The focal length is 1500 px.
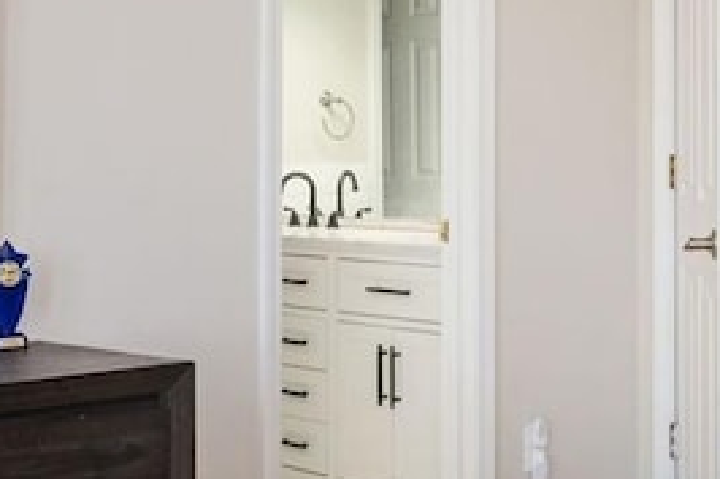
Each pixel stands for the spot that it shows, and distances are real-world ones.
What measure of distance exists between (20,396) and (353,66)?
2878 mm

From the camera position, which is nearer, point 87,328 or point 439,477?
point 87,328

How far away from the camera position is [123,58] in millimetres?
3201

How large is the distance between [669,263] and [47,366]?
7.04ft

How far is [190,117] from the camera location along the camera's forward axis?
3.32 m

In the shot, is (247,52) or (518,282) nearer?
(247,52)

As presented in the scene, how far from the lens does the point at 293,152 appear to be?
17.7ft

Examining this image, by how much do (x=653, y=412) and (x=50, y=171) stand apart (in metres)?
2.05

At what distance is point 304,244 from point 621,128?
3.51 ft

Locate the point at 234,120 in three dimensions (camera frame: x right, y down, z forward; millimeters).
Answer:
(-283, -269, 3398)

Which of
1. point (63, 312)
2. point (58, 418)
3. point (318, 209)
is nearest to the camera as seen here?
point (58, 418)

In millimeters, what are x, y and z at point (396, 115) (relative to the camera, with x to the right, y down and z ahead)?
(124, -423, 5098)

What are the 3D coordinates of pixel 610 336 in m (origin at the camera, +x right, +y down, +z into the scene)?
(0.72, 0.28, 4.31)

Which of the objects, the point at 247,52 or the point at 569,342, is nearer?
the point at 247,52

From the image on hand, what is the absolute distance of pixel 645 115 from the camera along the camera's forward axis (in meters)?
4.33

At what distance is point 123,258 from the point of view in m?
3.22

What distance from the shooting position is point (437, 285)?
426cm

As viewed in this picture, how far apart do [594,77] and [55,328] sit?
1.82 metres

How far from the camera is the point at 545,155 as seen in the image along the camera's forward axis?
4120mm

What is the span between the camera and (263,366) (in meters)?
3.47

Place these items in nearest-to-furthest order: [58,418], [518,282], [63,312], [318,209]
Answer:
[58,418] < [63,312] < [518,282] < [318,209]

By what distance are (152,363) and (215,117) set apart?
0.81m

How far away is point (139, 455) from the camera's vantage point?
2701 mm
